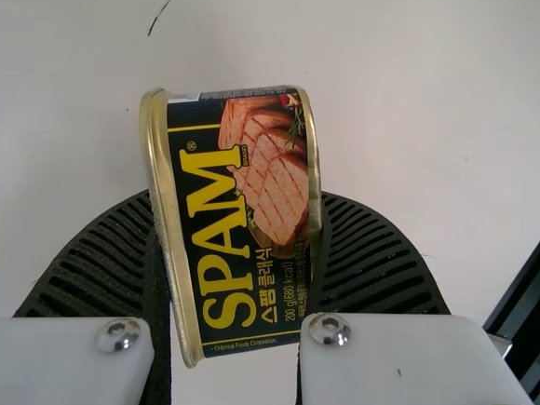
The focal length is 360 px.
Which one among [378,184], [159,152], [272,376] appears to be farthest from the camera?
[272,376]

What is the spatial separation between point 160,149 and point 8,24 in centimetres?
15.5

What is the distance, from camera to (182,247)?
0.342ft

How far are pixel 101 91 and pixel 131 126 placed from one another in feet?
0.08

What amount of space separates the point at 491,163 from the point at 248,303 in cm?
19.1

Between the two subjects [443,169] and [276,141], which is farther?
[443,169]

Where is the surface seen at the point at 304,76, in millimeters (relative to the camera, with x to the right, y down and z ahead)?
(19, -70, 200)

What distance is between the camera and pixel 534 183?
0.23 m

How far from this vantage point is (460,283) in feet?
0.82

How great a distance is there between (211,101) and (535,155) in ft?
0.73

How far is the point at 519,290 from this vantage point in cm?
25.5

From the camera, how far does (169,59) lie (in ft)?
0.63

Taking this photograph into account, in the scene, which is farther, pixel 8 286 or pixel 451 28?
pixel 8 286

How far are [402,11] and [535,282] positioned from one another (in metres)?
0.21

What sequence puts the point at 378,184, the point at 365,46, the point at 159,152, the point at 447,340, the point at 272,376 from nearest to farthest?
the point at 447,340 < the point at 159,152 < the point at 365,46 < the point at 378,184 < the point at 272,376

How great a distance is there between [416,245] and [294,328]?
150 mm

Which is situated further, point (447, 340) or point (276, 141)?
point (276, 141)

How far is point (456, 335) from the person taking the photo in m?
0.07

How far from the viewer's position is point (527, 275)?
251 mm

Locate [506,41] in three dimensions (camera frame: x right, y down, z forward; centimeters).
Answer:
(13.5, -9.2, 20.1)

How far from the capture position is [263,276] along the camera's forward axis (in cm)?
11.1

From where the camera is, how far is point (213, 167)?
10.1 centimetres

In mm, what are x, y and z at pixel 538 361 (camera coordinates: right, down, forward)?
(202, 120, 274)
